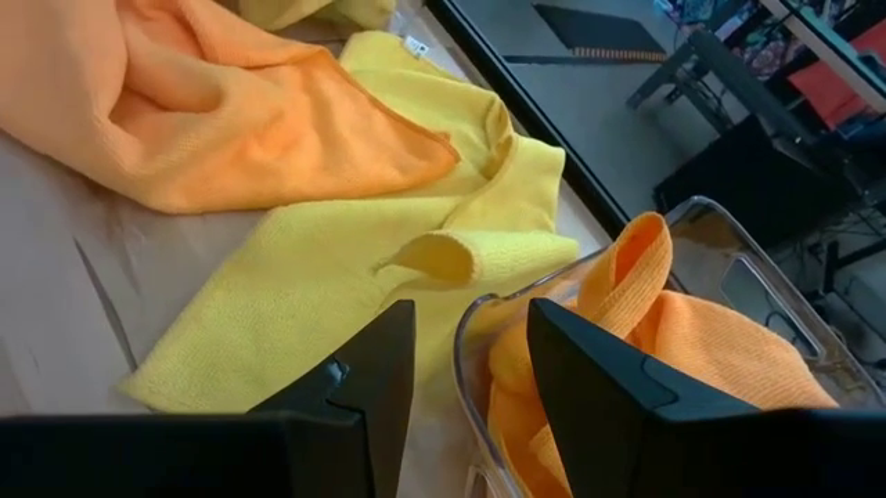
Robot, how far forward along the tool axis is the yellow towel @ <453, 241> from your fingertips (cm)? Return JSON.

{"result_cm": 6.5}

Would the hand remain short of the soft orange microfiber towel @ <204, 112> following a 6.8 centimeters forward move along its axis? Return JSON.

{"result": true}

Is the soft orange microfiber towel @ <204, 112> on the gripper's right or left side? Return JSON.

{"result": "left"}

